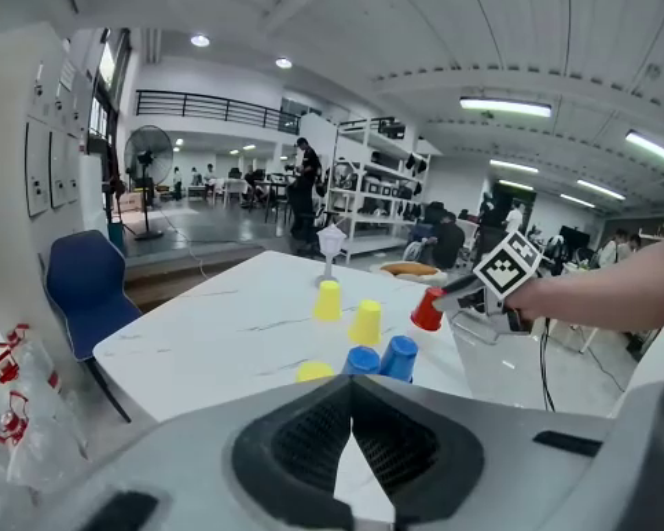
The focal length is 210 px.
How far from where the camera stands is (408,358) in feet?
0.946

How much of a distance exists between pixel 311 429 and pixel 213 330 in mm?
411

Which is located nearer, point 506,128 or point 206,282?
point 206,282

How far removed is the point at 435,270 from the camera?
84.59 inches

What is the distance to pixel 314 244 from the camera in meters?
2.922

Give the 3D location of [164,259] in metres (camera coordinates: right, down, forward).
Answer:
(-1.827, -0.083, 1.956)

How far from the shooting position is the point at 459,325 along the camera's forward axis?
1809mm

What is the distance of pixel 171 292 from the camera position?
1604 mm

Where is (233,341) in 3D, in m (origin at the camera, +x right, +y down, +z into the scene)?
(-0.197, 0.149, 0.378)

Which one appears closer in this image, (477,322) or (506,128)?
(477,322)

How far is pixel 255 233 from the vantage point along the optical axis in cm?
325.3

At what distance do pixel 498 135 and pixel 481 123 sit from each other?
60.3 cm

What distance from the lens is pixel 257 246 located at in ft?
8.788

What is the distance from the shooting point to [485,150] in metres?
4.023

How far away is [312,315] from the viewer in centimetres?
49.5

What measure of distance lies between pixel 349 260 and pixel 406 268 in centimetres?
115.7

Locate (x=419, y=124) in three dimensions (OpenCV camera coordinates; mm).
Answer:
(1826, -3055, 3760)

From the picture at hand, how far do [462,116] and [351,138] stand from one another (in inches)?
91.69

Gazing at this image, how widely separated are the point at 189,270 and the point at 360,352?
217.4 cm

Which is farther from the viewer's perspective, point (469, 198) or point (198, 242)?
point (469, 198)

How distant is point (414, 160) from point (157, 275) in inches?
156.57

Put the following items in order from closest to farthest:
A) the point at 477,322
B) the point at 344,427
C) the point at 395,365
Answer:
the point at 344,427
the point at 395,365
the point at 477,322

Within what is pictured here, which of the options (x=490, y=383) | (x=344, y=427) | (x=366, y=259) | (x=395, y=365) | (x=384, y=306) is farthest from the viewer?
(x=366, y=259)
